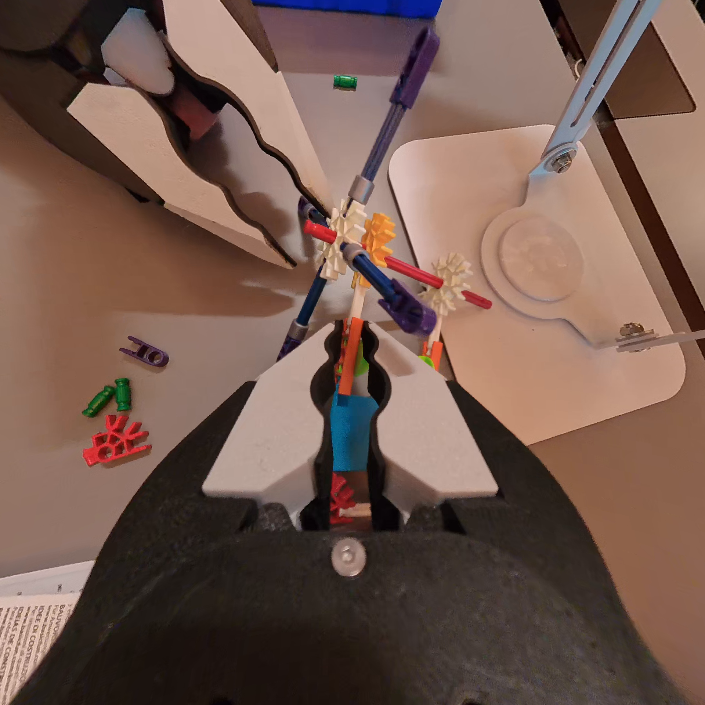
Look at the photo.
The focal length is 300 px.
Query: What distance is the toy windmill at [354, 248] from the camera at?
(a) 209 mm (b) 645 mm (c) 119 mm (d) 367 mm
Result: c
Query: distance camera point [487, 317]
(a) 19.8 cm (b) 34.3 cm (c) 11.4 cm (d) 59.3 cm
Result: a
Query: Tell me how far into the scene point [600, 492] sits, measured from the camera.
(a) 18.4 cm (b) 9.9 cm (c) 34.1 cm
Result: a
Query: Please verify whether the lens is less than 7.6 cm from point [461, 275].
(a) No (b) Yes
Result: a
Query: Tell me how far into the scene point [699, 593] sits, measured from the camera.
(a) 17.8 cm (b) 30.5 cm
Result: a
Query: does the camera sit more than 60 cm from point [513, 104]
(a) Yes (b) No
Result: b
